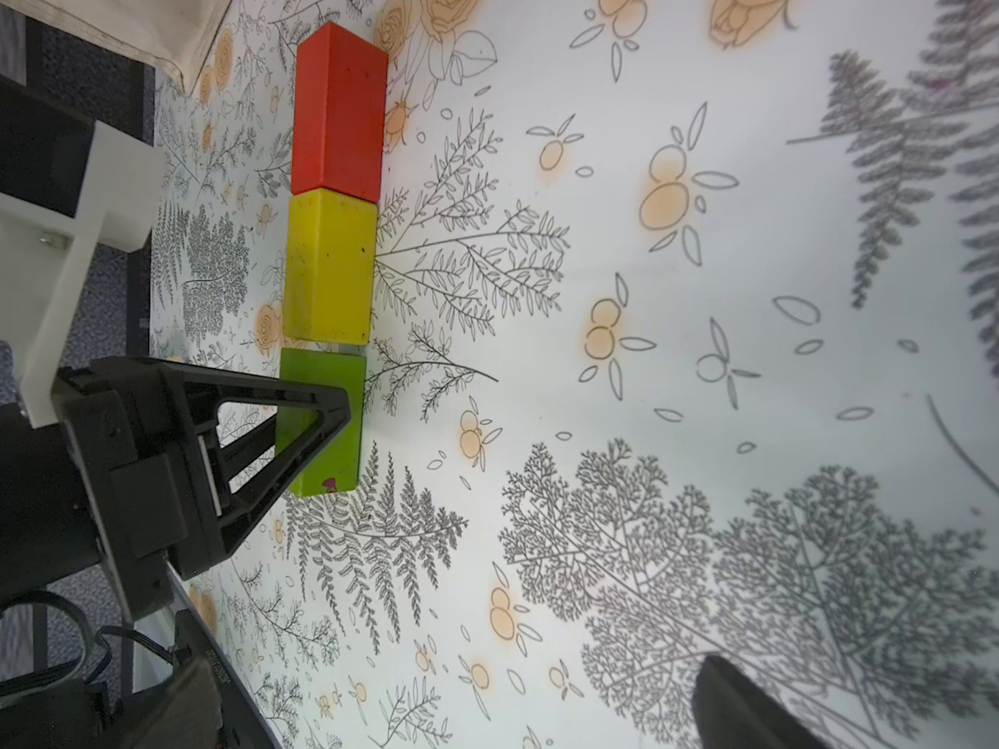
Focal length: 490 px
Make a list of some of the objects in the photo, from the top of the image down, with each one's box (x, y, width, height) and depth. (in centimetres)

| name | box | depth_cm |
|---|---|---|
| red block | [291, 23, 97, 181] | 20.3 |
| yellow block | [283, 188, 94, 157] | 21.3 |

